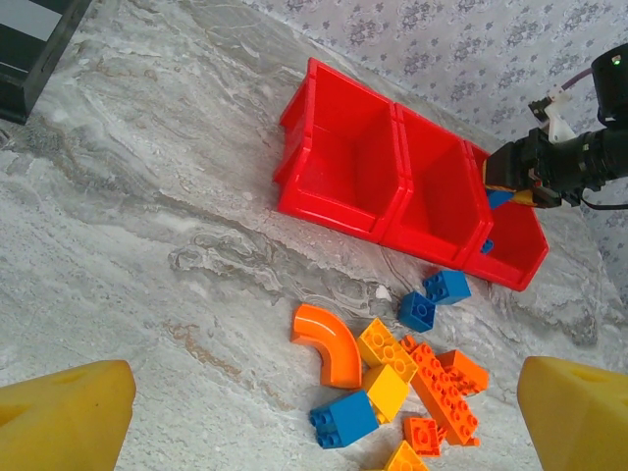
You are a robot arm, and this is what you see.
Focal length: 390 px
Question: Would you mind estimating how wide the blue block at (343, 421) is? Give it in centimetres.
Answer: roughly 3.2 cm

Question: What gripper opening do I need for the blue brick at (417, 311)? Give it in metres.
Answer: roughly 0.038 m

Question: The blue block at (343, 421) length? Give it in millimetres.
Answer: roughly 50 mm

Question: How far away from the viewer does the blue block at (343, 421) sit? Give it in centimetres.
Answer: roughly 29.9 cm

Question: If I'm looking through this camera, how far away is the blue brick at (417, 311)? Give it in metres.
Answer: roughly 0.408 m

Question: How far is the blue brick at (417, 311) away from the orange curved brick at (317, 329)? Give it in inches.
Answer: roughly 4.9 in

